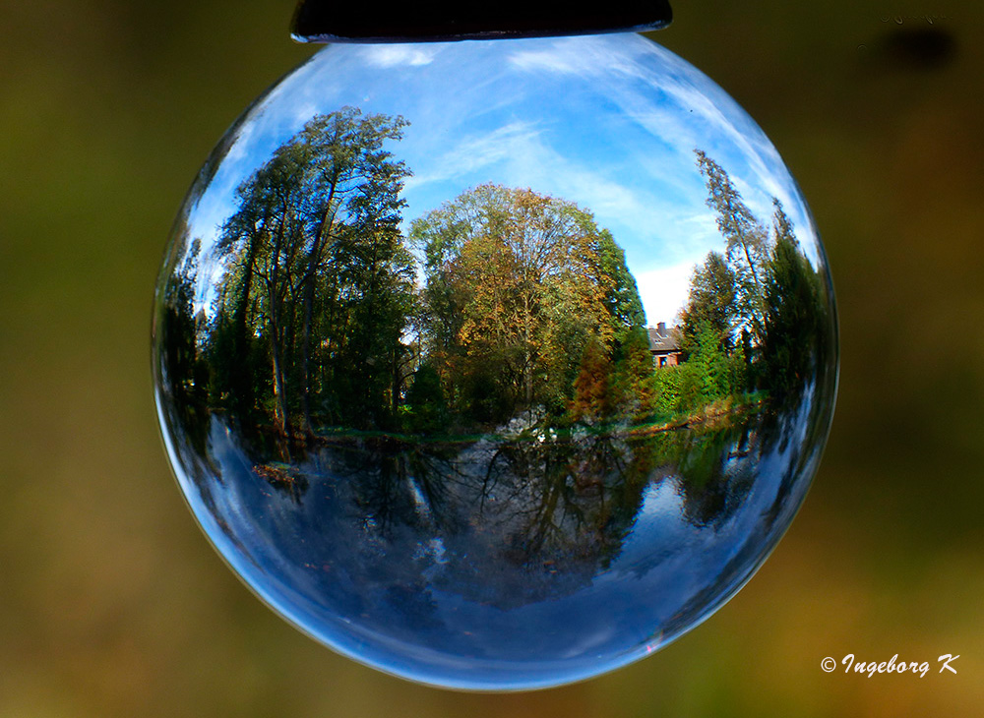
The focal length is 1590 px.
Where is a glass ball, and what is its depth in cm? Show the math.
Position in the image: (497, 354)
Opposite edges: (157, 369), (836, 339)
Size in the image = √((836 - 157)² + (369 - 339)²) = 680 px
True size ≈ 8.0 cm
Depth = focal length × true size / size in the image = 1590 × 8.0 / 680 = 18.7 cm
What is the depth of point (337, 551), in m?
0.19
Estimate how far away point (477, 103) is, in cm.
18.0
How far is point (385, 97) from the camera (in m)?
0.18
